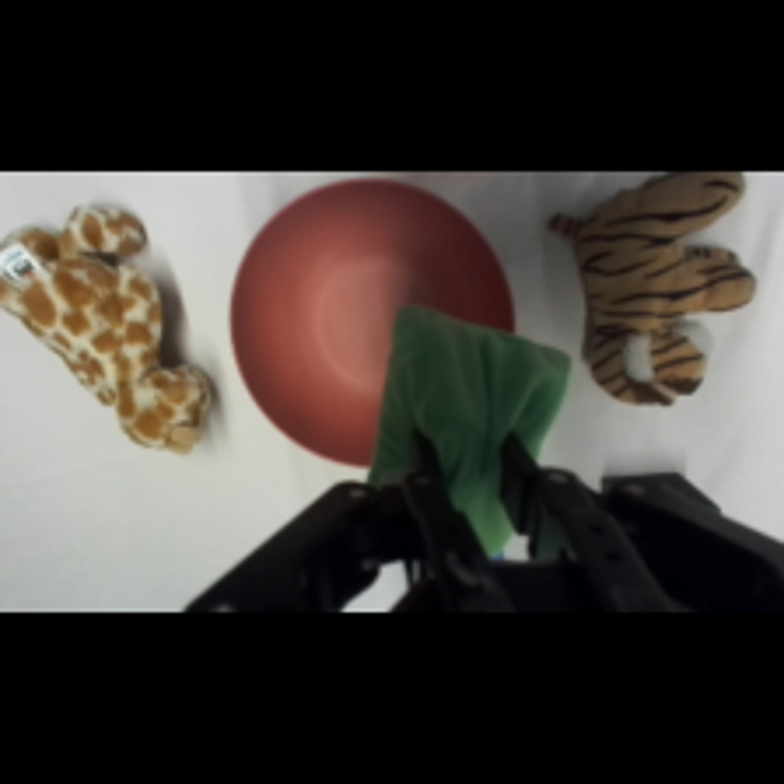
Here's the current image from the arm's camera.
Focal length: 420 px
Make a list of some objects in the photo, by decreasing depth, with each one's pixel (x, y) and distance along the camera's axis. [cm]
red bowl: [320, 292], 31.1 cm
giraffe plush toy: [71, 292], 28.3 cm
tiger plush toy: [642, 285], 23.8 cm

